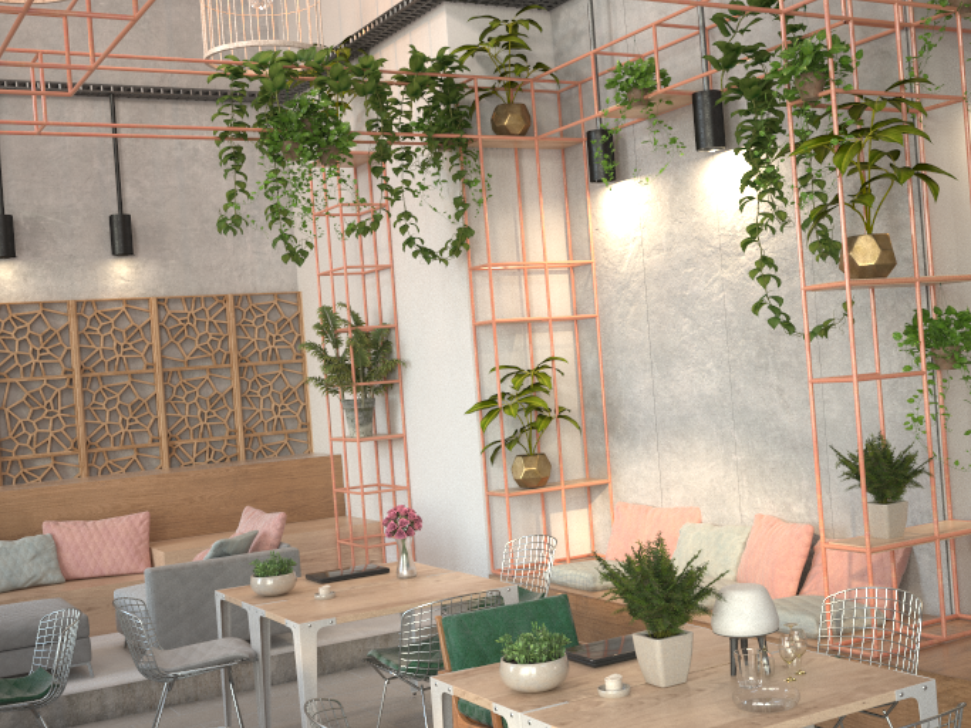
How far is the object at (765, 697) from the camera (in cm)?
404.5
